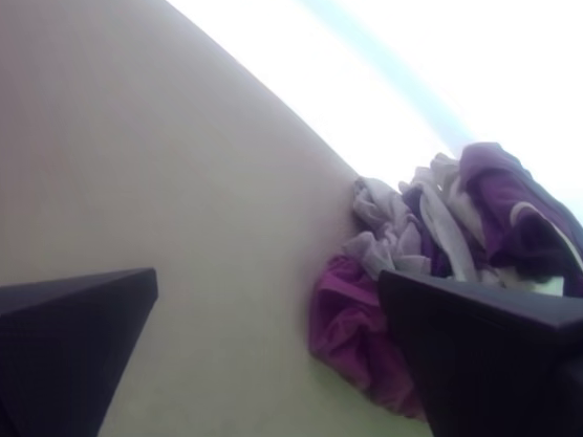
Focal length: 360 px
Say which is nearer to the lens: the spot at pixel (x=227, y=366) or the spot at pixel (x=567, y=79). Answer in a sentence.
Comparing how far the spot at pixel (x=227, y=366) and the spot at pixel (x=567, y=79) are from the camera, the nearer is the spot at pixel (x=227, y=366).
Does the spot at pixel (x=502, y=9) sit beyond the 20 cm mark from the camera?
Yes.
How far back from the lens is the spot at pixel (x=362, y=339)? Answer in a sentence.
Relative to the camera, the spot at pixel (x=362, y=339) sits at a depth of 26 cm.
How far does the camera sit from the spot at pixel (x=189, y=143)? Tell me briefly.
The spot at pixel (x=189, y=143) sits 31 cm from the camera.
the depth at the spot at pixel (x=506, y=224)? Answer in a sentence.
The estimated depth of the spot at pixel (x=506, y=224) from the camera is 24 cm.
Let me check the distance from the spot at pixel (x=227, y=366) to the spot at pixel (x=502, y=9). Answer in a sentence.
The actual distance between the spot at pixel (x=227, y=366) and the spot at pixel (x=502, y=9) is close to 69 cm.
